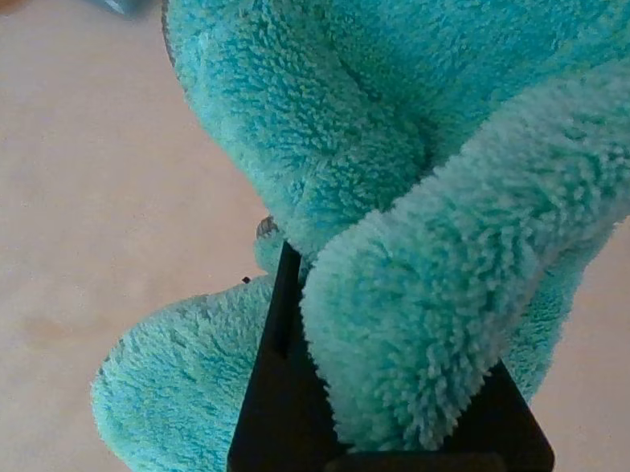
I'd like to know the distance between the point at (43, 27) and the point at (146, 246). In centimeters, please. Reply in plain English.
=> Straight-line distance, the point at (43, 27) to the point at (146, 246): 25.8 centimeters.
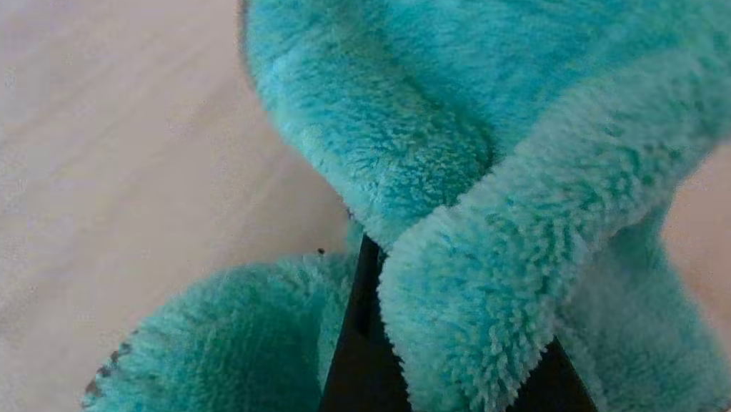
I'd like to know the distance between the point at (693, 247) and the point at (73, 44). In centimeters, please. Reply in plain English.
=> Straight-line distance, the point at (693, 247) to the point at (73, 44): 19.5 centimeters.
